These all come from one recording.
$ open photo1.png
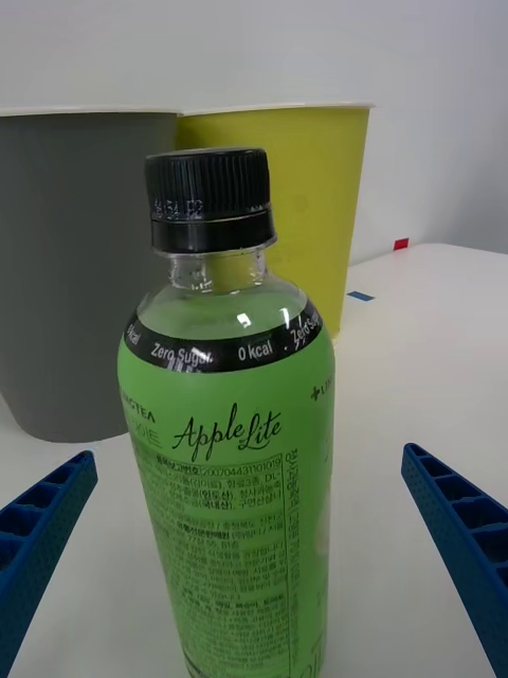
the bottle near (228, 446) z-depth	10.0 centimetres.
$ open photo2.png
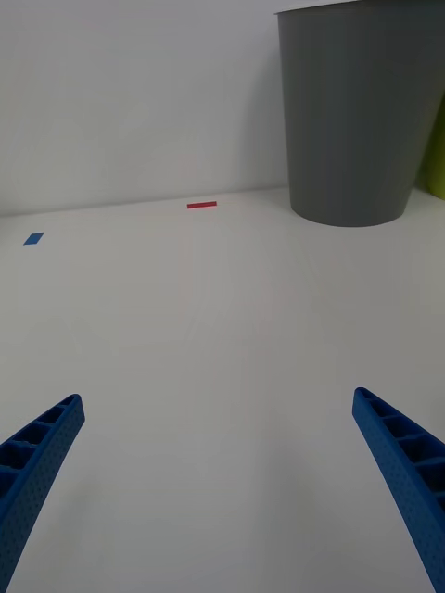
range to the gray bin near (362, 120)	38.3 centimetres.
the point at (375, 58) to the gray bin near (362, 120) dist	5.7 centimetres.
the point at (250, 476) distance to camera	20.9 centimetres.
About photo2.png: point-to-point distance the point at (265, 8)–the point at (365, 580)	58.6 centimetres.
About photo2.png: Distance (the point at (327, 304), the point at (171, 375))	15.7 centimetres.
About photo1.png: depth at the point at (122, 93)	41.5 centimetres.
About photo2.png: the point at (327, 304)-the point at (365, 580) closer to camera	The point at (365, 580).
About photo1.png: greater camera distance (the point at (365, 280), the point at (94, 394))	The point at (365, 280).
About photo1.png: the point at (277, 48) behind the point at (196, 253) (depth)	40.4 centimetres.
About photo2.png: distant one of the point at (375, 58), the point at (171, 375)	The point at (375, 58).
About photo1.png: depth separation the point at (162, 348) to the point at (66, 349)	18.9 centimetres.
